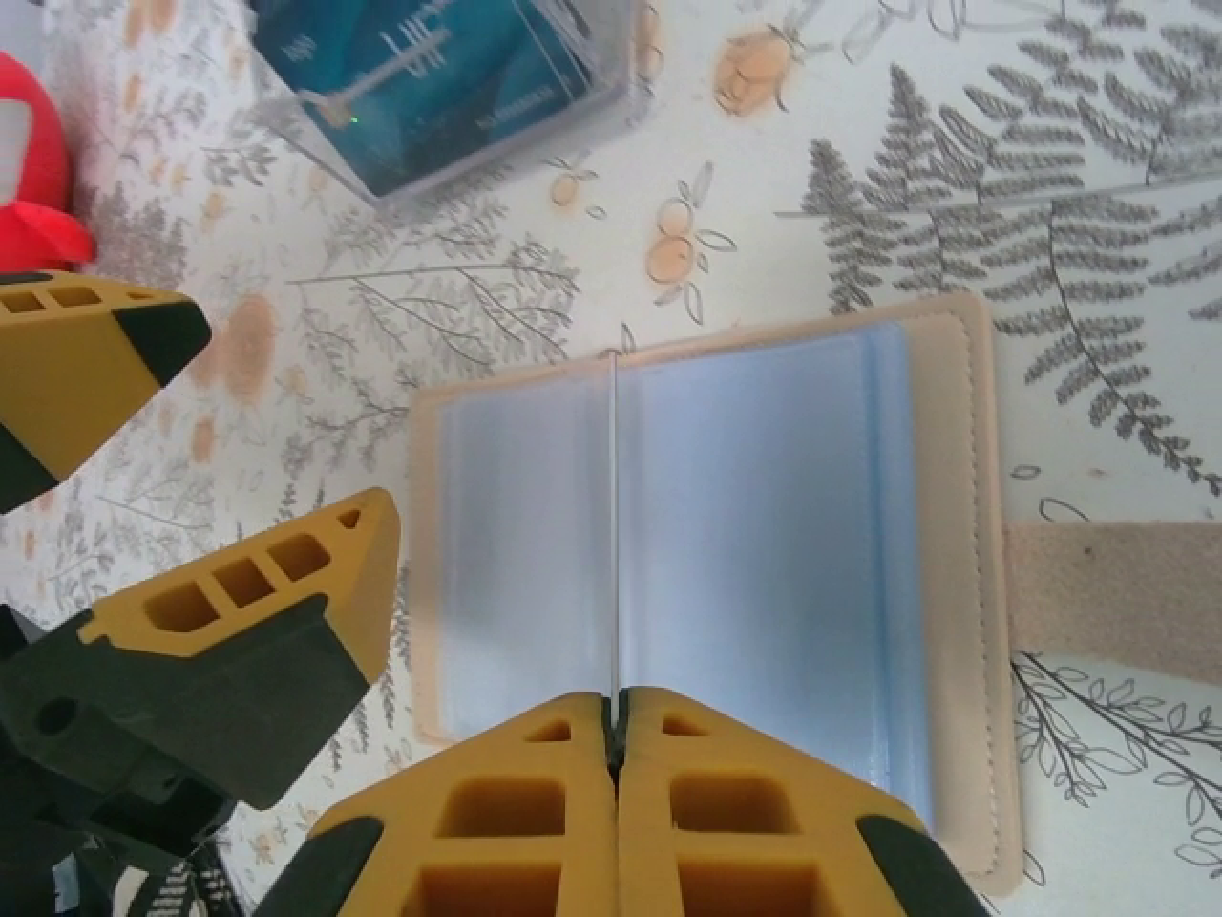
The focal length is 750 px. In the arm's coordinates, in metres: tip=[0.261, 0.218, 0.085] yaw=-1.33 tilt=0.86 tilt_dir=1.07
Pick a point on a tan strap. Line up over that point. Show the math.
Tan strap: at (1127, 593)
Going straight down, the gripper lands at: (841, 654)
Error right in the image ~ 0.046 m
Error up in the image ~ 0.015 m
Image right, in the arm's axes = (cos(yaw), sin(yaw)) = (cos(-1.33), sin(-1.33)) = (0.238, -0.971)
Image up, in the arm's axes = (-sin(yaw), cos(yaw)) = (0.971, 0.238)
Move = error right * image right + error up * image up = 0.046 * (0.238, -0.971) + 0.015 * (0.971, 0.238) = (0.026, -0.041) m
Goal = tip + move = (0.261, 0.218) + (0.026, -0.041) = (0.287, 0.177) m
Distance to move = sqrt(0.026**2 + (-0.041)**2) = 0.049 m
Lined up before moving (within 0.02 m)? 0.049 >= 0.02, so no
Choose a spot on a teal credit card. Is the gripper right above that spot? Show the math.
Teal credit card: at (413, 85)
Going straight down, the gripper lands at: (841, 654)
Error right in the image ~ -0.102 m
Error up in the image ~ 0.141 m
Image right, in the arm's axes = (cos(yaw), sin(yaw)) = (cos(-1.33), sin(-1.33)) = (0.238, -0.971)
Image up, in the arm's axes = (-sin(yaw), cos(yaw)) = (0.971, 0.238)
Move = error right * image right + error up * image up = -0.102 * (0.238, -0.971) + 0.141 * (0.971, 0.238) = (0.113, 0.133) m
Goal = tip + move = (0.261, 0.218) + (0.113, 0.133) = (0.374, 0.351) m
Distance to move = sqrt(0.113**2 + 0.133**2) = 0.175 m
Lined up (within 0.02 m)? 0.175 >= 0.02, so no
